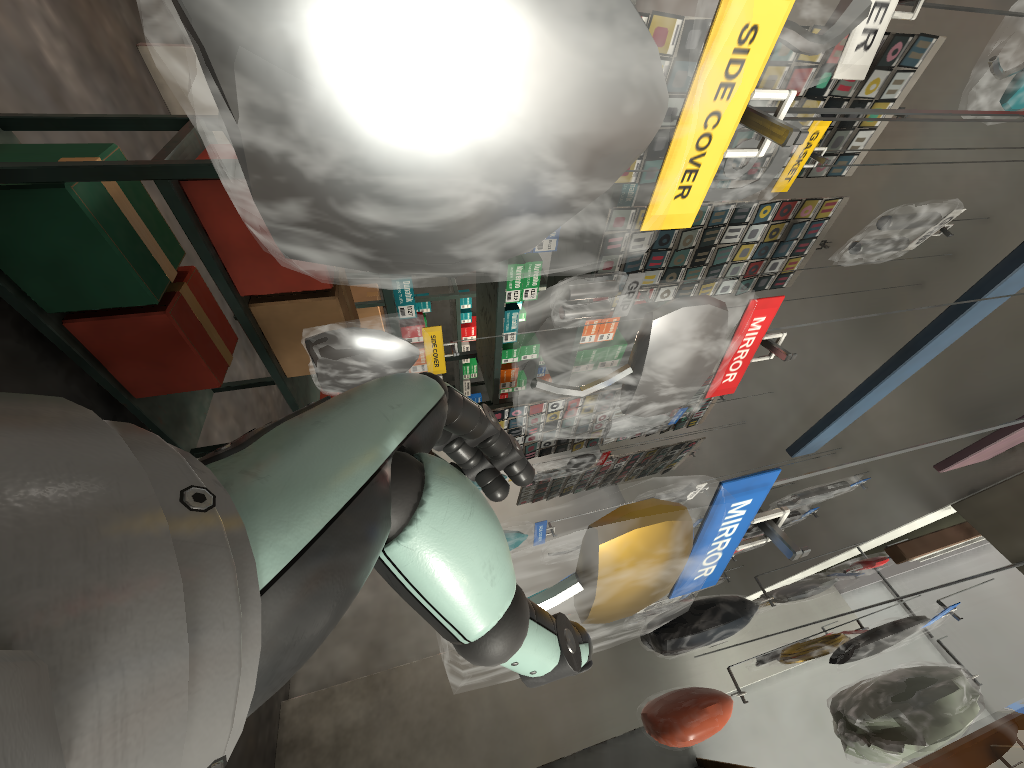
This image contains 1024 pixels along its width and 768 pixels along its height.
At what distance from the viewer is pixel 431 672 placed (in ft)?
7.04

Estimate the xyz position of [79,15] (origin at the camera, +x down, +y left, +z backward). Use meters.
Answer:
(-1.324, 1.553, -1.352)

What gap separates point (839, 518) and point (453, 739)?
6.938ft

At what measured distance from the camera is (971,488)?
999mm

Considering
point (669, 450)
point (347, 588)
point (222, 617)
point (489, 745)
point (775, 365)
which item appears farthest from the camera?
point (489, 745)

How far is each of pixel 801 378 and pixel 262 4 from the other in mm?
1737

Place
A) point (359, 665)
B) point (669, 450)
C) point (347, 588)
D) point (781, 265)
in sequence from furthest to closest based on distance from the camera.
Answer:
point (359, 665)
point (669, 450)
point (781, 265)
point (347, 588)

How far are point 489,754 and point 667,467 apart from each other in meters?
1.75

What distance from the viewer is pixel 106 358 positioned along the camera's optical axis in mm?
1061

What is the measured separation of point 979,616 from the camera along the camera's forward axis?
2.26 m

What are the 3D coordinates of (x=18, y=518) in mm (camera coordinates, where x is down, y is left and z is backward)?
(11, 41, -31)

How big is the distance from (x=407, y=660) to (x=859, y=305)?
9.124 ft

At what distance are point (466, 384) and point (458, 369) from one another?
19.0cm

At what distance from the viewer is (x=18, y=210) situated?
775 mm

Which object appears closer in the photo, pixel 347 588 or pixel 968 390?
pixel 347 588

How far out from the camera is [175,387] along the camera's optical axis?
1.18m

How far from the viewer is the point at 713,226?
104.4cm

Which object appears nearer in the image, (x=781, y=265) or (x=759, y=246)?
(x=759, y=246)

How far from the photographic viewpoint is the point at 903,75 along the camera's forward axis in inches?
35.44

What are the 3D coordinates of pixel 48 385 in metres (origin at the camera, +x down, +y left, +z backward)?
(0.004, 1.278, -1.038)

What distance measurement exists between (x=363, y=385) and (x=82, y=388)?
1626mm

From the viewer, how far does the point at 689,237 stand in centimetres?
104.2
